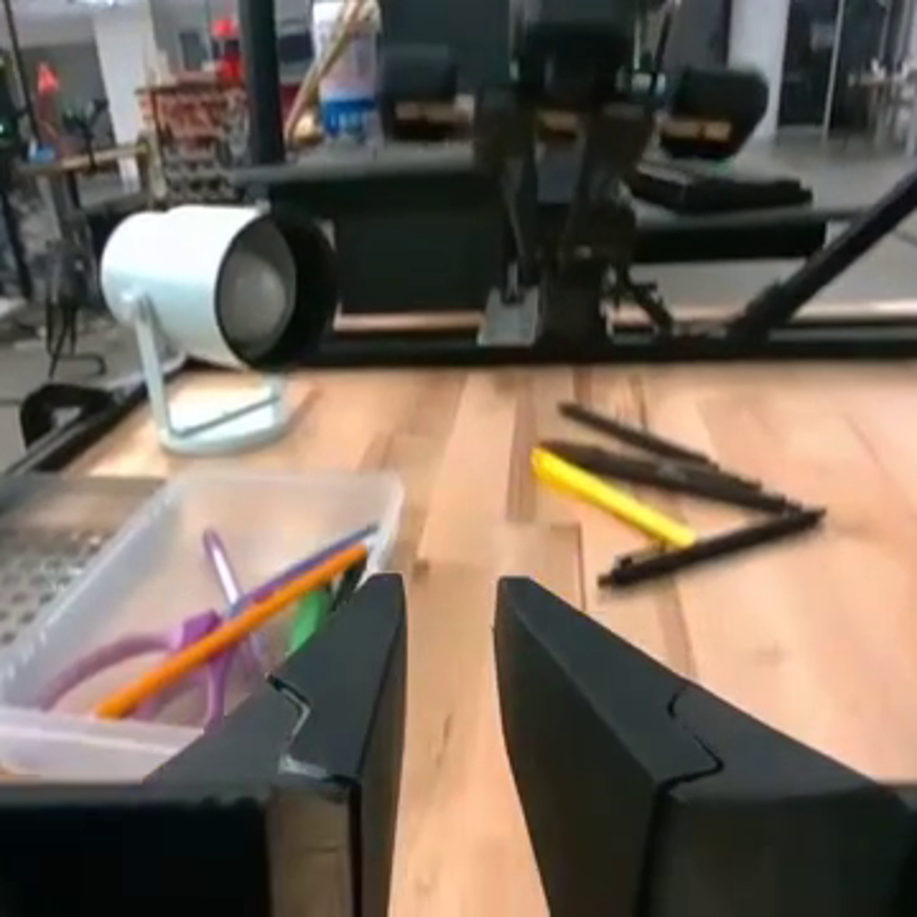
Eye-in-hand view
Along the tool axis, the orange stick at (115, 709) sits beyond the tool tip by 0.163m.
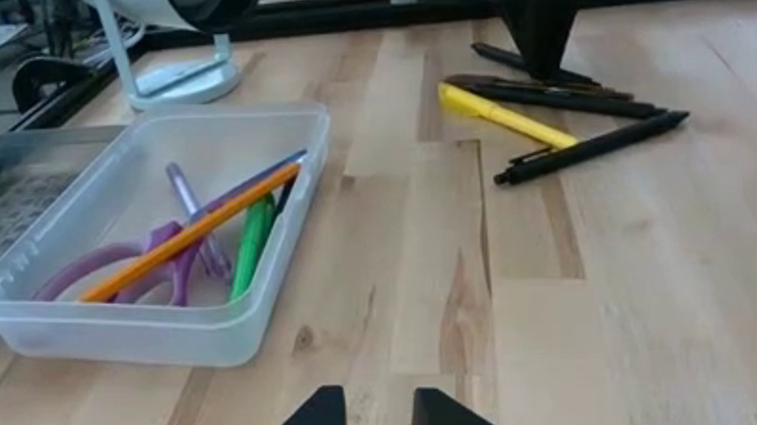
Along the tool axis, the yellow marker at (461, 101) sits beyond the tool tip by 0.370m.
